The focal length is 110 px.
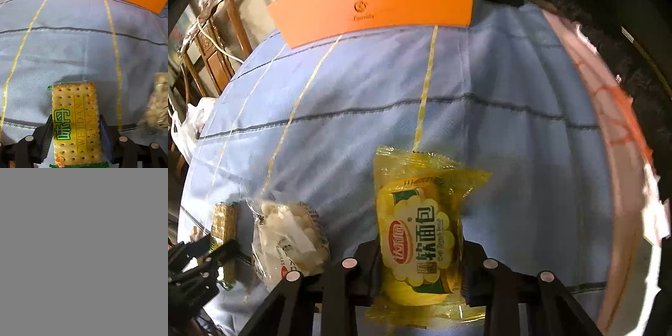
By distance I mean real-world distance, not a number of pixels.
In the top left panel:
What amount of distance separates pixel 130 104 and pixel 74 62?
10.1 cm

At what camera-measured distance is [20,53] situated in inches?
6.33

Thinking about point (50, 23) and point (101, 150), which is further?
point (50, 23)

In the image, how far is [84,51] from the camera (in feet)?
0.564

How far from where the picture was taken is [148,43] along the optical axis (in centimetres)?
20.1

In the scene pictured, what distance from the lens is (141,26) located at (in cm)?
22.3

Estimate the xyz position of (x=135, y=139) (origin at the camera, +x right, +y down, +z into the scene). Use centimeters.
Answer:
(7.4, 7.5, 13.0)

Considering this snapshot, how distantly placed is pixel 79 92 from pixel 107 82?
54 millimetres

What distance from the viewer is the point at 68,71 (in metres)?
0.155

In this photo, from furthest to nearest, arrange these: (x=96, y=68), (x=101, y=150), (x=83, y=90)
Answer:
(x=96, y=68), (x=83, y=90), (x=101, y=150)

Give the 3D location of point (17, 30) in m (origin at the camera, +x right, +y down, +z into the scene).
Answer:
(-0.136, -0.115, 0.181)

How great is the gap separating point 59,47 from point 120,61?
0.102m

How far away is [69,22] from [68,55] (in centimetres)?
8.8

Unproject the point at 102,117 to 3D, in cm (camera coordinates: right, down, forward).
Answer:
(1.9, 3.5, 11.1)

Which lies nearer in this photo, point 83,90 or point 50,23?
point 83,90

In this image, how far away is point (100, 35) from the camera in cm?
19.1

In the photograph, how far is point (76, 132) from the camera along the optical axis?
0.336 feet

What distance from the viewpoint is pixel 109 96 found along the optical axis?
14.8cm

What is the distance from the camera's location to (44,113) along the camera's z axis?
130 mm

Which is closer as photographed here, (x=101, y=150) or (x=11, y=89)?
(x=101, y=150)

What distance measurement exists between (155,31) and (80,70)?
24.2 centimetres

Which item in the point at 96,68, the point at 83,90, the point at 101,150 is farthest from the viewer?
the point at 96,68

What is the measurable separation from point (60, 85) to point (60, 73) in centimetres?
3.6
